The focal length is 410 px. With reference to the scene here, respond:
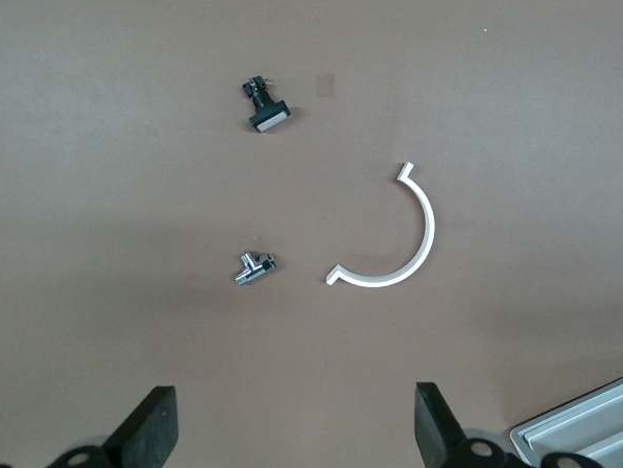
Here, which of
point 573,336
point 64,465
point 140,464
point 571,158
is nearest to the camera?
point 64,465

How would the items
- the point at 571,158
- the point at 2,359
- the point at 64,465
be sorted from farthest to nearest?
the point at 2,359 → the point at 571,158 → the point at 64,465

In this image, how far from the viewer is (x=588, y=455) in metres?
0.503

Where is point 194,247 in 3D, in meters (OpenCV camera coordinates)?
(-0.163, 0.018, 0.571)

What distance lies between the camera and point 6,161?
0.563 metres

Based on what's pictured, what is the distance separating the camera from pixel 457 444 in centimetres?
10.9

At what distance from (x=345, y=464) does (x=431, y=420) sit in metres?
0.576

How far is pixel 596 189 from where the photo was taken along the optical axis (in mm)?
537

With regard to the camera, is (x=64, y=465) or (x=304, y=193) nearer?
(x=64, y=465)

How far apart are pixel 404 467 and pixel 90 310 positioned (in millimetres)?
528

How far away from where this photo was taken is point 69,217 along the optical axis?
1.875ft

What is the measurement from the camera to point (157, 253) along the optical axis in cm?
57.4

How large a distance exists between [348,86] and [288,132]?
0.322 feet

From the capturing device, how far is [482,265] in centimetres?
55.9

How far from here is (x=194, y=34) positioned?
1.732 feet

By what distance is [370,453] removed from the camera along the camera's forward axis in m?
0.610

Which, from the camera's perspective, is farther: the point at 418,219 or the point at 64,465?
the point at 418,219

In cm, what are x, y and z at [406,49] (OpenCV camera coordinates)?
(12.3, -23.8, 52.0)

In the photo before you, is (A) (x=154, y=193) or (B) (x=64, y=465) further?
(A) (x=154, y=193)

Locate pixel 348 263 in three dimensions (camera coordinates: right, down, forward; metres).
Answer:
(0.051, 0.042, 0.566)

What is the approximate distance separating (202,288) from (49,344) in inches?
9.79

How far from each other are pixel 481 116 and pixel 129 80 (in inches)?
18.37

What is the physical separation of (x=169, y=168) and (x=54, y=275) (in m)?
0.231
